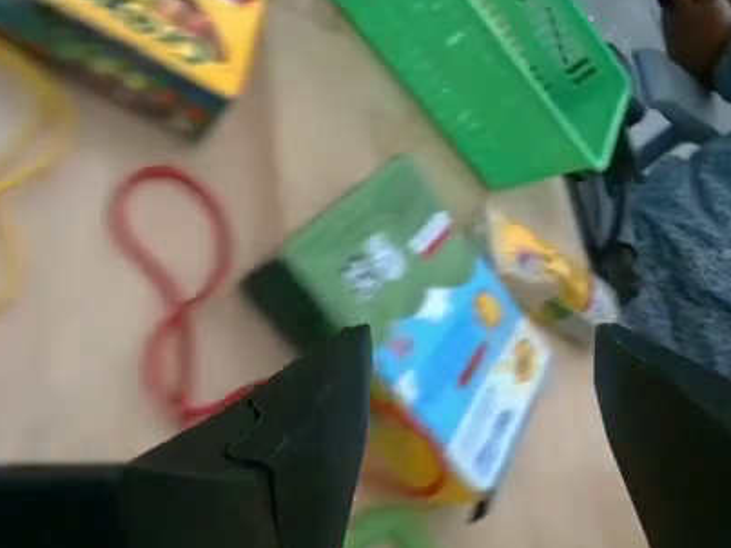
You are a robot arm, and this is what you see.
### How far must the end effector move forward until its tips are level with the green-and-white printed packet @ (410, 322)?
66 mm.

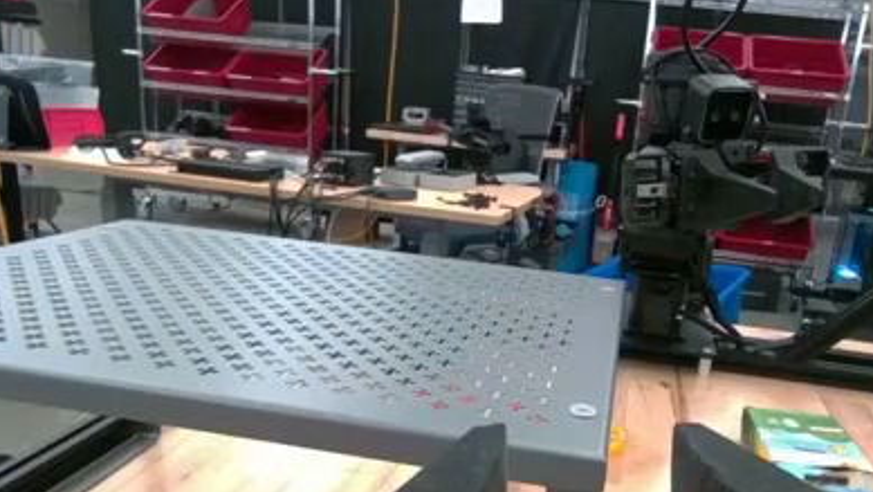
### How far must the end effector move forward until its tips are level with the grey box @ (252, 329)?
177 mm.

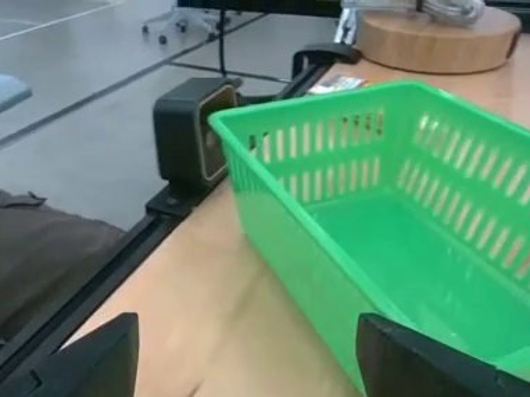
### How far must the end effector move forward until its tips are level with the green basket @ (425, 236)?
112 mm.

